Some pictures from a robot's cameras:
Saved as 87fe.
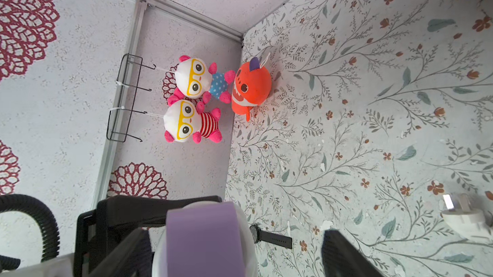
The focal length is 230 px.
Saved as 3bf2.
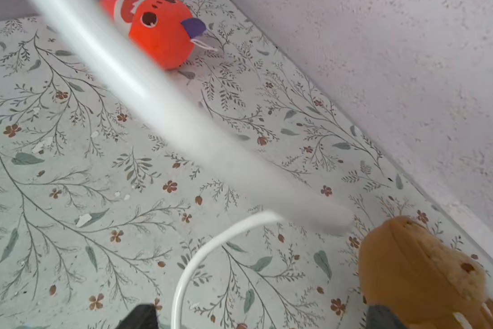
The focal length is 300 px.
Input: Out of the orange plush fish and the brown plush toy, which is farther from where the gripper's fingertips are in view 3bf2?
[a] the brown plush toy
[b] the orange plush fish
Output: [b]
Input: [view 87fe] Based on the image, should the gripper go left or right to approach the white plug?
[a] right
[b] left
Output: [a]
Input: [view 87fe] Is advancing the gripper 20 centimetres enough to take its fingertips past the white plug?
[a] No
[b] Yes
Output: [b]
